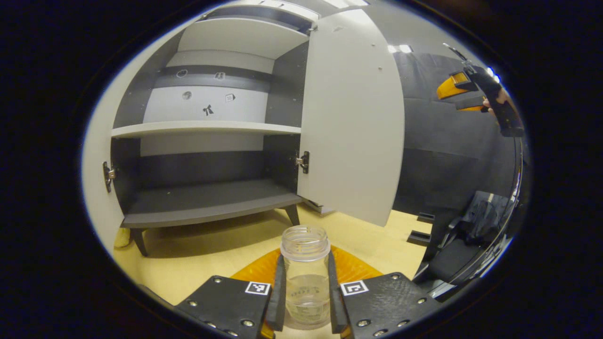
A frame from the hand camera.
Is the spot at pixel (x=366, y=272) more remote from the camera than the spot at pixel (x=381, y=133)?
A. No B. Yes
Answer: A.
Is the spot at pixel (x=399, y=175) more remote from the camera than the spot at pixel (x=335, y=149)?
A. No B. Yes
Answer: A.
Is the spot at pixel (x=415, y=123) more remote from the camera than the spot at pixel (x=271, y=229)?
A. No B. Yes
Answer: B.
